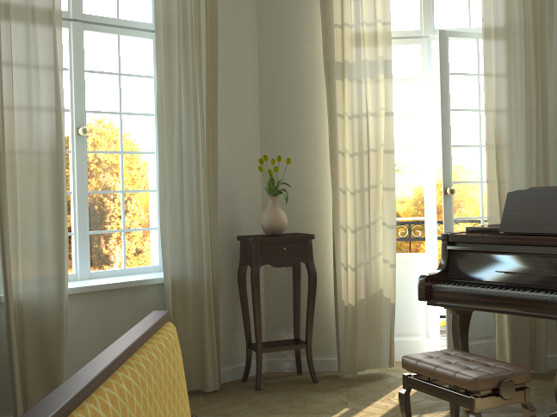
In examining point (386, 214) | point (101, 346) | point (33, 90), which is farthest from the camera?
point (386, 214)

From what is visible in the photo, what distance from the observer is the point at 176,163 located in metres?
5.40

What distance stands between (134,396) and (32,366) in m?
3.21

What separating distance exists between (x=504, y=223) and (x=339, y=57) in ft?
6.50

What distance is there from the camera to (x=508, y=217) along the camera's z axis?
4.64 metres

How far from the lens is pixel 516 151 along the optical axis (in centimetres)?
586

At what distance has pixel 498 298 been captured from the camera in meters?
4.37

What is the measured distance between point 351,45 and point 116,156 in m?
1.98

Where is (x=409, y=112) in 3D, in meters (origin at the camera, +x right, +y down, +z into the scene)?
(1.09, -0.80, 6.37)

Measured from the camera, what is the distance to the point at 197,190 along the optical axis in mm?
5460

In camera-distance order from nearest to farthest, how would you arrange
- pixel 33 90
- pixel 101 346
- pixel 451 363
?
pixel 451 363
pixel 33 90
pixel 101 346

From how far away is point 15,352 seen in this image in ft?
14.8

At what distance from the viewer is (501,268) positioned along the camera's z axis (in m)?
4.59

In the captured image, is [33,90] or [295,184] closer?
[33,90]

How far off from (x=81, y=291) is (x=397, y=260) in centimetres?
267

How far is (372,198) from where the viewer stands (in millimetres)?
5947

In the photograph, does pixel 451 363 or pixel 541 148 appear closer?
pixel 451 363

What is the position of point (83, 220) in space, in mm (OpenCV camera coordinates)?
(-1383, 85, 5380)

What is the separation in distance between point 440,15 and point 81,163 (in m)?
3.18

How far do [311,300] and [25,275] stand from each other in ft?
6.96

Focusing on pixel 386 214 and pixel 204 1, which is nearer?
pixel 204 1

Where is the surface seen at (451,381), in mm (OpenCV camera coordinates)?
(840, 840, 3746)

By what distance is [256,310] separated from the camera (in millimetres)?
5581
